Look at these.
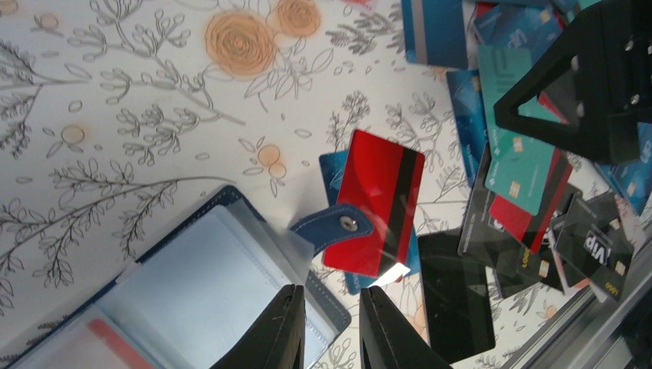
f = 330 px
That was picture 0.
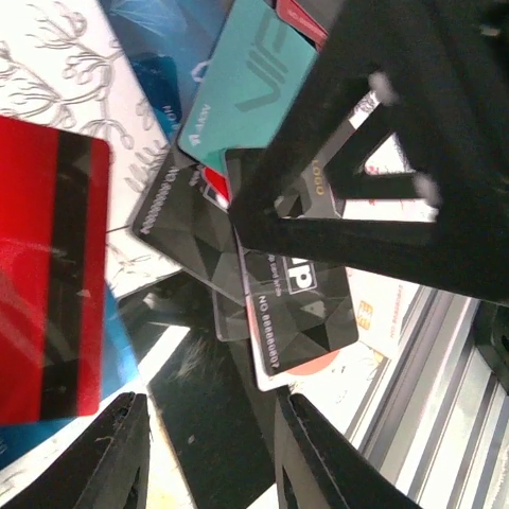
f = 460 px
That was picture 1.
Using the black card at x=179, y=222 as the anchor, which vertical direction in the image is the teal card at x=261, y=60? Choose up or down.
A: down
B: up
B
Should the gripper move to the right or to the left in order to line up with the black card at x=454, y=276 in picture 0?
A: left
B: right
B
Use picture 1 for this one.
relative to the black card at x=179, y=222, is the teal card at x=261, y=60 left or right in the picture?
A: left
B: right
B
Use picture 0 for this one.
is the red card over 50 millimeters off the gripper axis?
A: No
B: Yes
A
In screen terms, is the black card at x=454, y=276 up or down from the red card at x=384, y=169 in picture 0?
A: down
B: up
A
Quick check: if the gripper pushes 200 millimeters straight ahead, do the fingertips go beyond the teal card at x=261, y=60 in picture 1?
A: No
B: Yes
B
